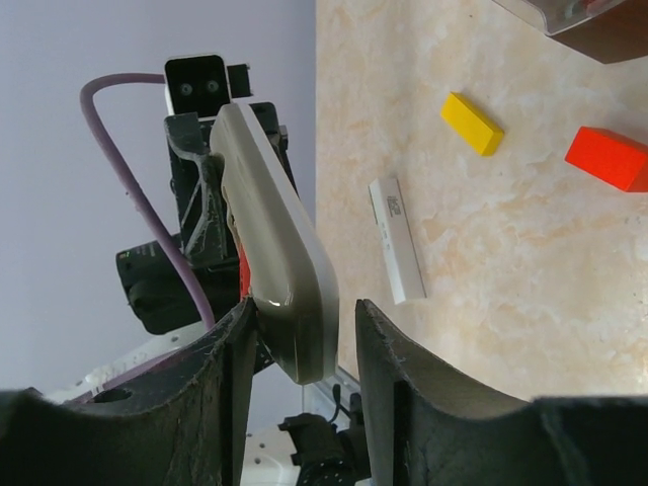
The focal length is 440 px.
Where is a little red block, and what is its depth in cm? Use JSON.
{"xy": [629, 164], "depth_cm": 26.5}
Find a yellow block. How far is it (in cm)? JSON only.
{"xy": [462, 115], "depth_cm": 41.1}
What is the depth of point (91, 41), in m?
0.65
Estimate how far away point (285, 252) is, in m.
0.12
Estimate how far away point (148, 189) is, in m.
0.70
